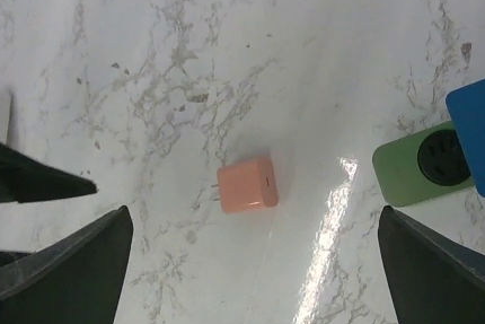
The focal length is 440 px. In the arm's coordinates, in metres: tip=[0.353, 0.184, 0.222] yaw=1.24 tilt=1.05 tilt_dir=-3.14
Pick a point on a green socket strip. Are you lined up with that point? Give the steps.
Green socket strip: at (405, 185)
Spot straight below the gripper: (396, 208)
Error right in the image ≈ 0.013 m
Error up in the image ≈ 0.016 m
Image right, in the arm's axes = (cos(yaw), sin(yaw)) = (cos(1.24), sin(1.24)) = (0.325, 0.946)
Image up, in the arm's axes = (-sin(yaw), cos(yaw)) = (-0.946, 0.325)
Move = error right × image right + error up × image up = 0.013 × (0.325, 0.946) + 0.016 × (-0.946, 0.325) = (-0.011, 0.017) m
Goal = tip + move = (0.353, 0.184) + (-0.011, 0.017) = (0.342, 0.201) m
Distance to move = √((-0.011)² + 0.017²) = 0.02025 m
Lined up (within 0.02 m)? 0.02025 ≥ 0.02, so no
